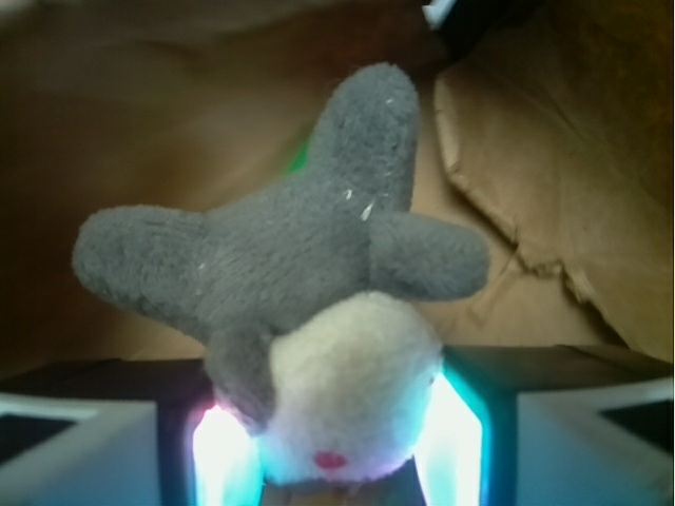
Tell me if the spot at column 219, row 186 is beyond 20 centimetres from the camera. No
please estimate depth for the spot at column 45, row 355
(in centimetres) 13.0
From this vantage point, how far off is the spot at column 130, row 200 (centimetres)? 14.6
